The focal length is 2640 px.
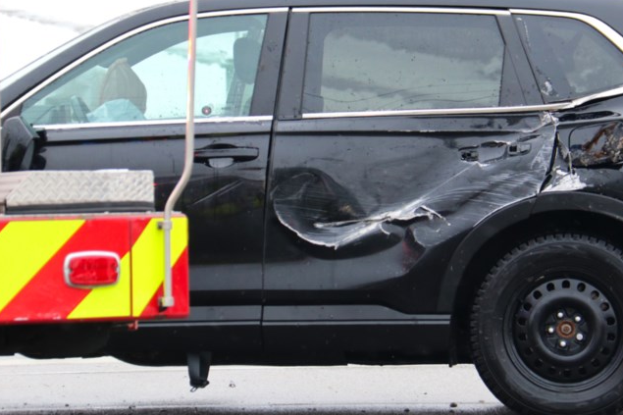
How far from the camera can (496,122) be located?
11328 millimetres

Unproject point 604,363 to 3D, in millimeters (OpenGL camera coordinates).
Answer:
(1262, -671, -11348)

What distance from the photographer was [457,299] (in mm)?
11448

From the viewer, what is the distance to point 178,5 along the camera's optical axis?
38.4 ft

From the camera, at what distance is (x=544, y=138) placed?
444 inches

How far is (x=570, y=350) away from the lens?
447 inches

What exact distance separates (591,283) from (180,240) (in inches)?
120

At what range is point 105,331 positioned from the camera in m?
8.98

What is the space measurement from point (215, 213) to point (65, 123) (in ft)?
2.70

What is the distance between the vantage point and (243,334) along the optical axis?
11.2 meters

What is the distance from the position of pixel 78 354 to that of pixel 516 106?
2873 mm

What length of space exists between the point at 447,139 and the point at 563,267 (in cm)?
74

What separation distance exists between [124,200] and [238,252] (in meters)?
2.36

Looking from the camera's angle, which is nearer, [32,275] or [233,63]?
[32,275]

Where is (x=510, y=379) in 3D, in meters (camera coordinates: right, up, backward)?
(0.85, -0.73, -11.27)

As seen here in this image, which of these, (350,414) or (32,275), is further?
(350,414)

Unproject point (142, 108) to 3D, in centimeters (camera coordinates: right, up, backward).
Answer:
(-74, 43, -1157)

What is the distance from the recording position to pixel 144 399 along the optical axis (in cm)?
1331

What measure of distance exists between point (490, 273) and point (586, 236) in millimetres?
454

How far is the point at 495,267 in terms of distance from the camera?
11325 mm
